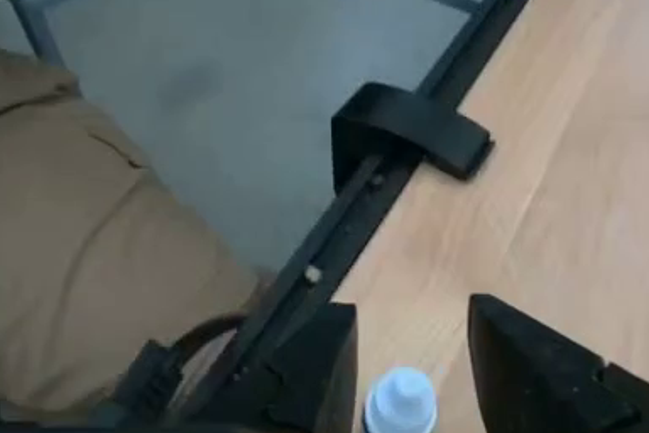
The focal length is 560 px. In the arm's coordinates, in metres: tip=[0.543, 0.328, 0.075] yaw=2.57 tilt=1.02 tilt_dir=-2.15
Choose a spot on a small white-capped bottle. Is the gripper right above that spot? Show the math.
Small white-capped bottle: pixel (396, 415)
Where the gripper would land: (405, 357)
Gap right in the picture ≈ -0.002 m
Gap up in the picture ≈ -0.011 m
Picture right, in the arm's axes = (cos(yaw), sin(yaw)) = (cos(2.57), sin(2.57)) = (-0.841, 0.541)
Picture up, in the arm's axes = (-sin(yaw), cos(yaw)) = (-0.541, -0.841)
Move = gap right · picture right + gap up · picture up = -0.002 · (-0.841, 0.541) + (-0.011) · (-0.541, -0.841) = (0.008, 0.008) m
Target = tip + move = (0.543, 0.328) + (0.008, 0.008) = (0.551, 0.336) m
Distance to move = √(0.008² + 0.008²) = 0.011 m
Lined up (within 0.02 m)? 0.011 < 0.02, so yes
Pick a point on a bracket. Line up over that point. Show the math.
Bracket: pixel (409, 124)
Where the gripper would land: (405, 357)
Gap right in the picture ≈ 0.009 m
Gap up in the picture ≈ 0.107 m
Picture right, in the arm's axes = (cos(yaw), sin(yaw)) = (cos(2.57), sin(2.57)) = (-0.841, 0.541)
Picture up, in the arm's axes = (-sin(yaw), cos(yaw)) = (-0.541, -0.841)
Move = gap right · picture right + gap up · picture up = 0.009 · (-0.841, 0.541) + 0.107 · (-0.541, -0.841) = (-0.065, -0.085) m
Target = tip + move = (0.543, 0.328) + (-0.065, -0.085) = (0.478, 0.243) m
Distance to move = √((-0.065)² + (-0.085)²) = 0.107 m
Lined up before the move (within 0.02 m)? 0.107 ≥ 0.02, so no
